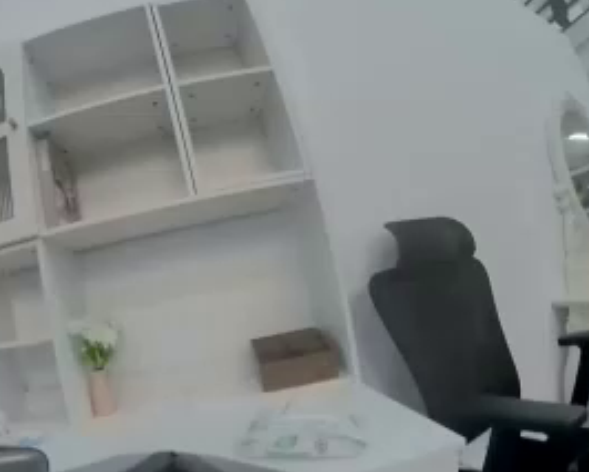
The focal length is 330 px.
The pack at x=306, y=439 and the spot at x=149, y=295: which one is nearer to the camera? It's the pack at x=306, y=439.
Is the spot at x=111, y=300 or is the spot at x=304, y=433 the farther one from the camera? Looks like the spot at x=111, y=300.
What distance separates the spot at x=224, y=275 from the camera? Answer in cm. It's roughly 97.4 cm from the lens.
What is the depth value of the spot at x=131, y=76? Answer in cm. It's about 100.0 cm away.
Looking at this photo, what's the depth of the spot at x=441, y=466? Answer in cm. Somewhere near 41.4 cm.
